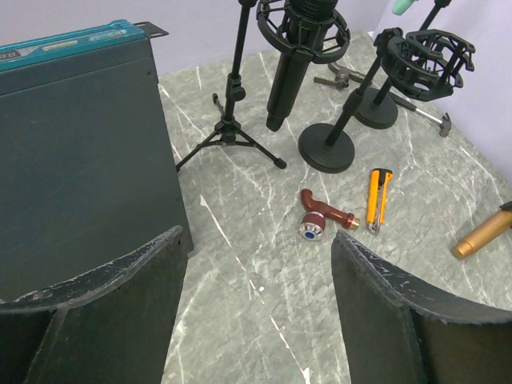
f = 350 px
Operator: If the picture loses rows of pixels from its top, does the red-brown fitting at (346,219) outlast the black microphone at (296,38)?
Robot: yes
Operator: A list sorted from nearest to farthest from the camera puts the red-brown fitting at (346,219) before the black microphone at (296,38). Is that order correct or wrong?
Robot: wrong
